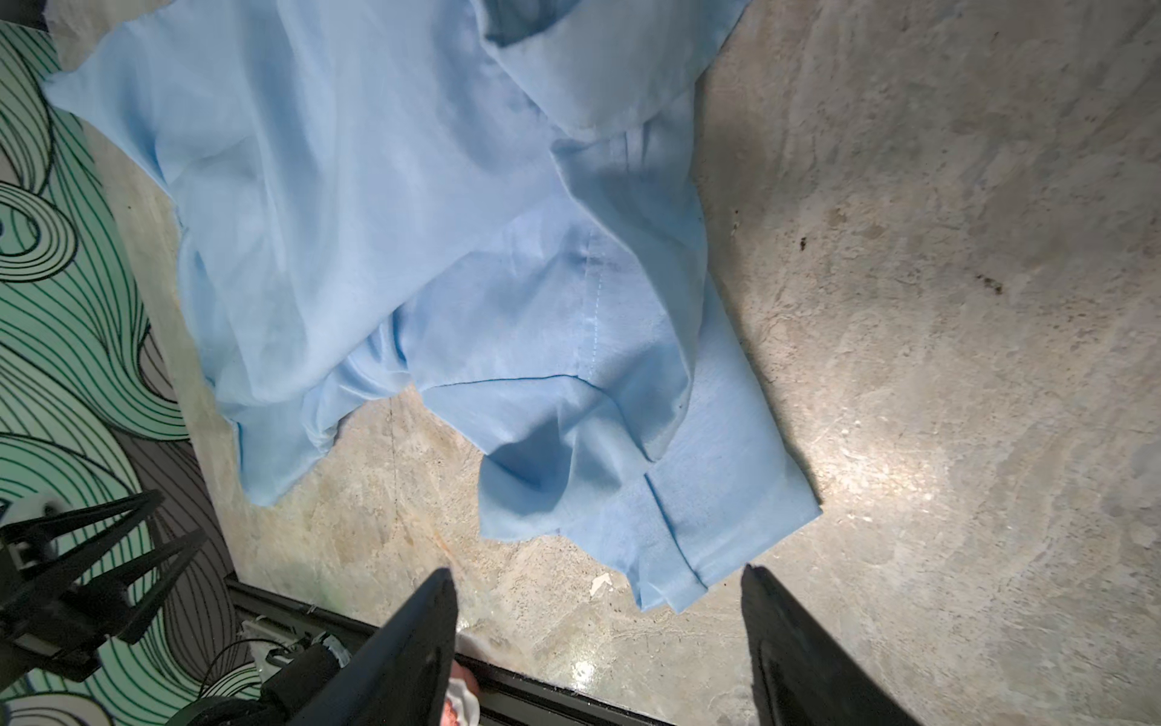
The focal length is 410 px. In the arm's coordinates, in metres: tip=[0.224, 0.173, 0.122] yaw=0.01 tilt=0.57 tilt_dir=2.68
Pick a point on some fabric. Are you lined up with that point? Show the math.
Fabric: pixel (421, 170)
Going straight down, the gripper lands at: (708, 429)
Offset right in the image ≈ -0.112 m
Offset up in the image ≈ 0.104 m
Image right, in the arm's axes = (cos(yaw), sin(yaw)) = (cos(0.01), sin(0.01)) = (1.000, 0.010)
Image up, in the arm's axes = (-sin(yaw), cos(yaw)) = (-0.010, 1.000)
Move = offset right · image right + offset up · image up = -0.112 · (1.000, 0.010) + 0.104 · (-0.010, 1.000) = (-0.113, 0.103) m
New position = tip + move = (0.224, 0.173) + (-0.113, 0.103) = (0.111, 0.276) m
Distance to move = √((-0.113)² + 0.103²) = 0.153 m
Lined up (within 0.02 m)? 0.153 ≥ 0.02, so no
